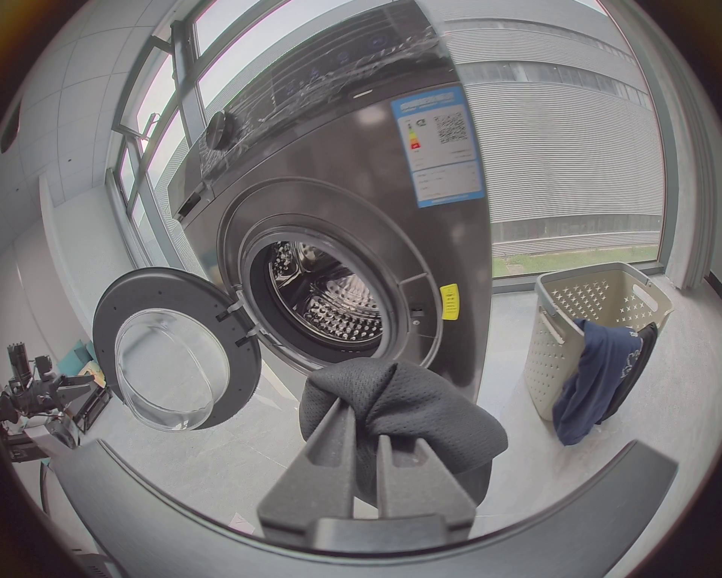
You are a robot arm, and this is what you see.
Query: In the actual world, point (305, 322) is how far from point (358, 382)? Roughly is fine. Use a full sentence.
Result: Point (305, 322) and point (358, 382) sit about 46cm from each other.
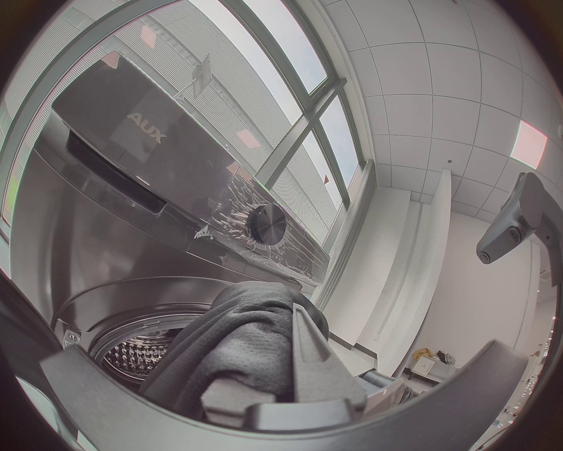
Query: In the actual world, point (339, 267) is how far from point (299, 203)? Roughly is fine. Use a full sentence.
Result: Point (339, 267) and point (299, 203) sit about 116cm from each other.
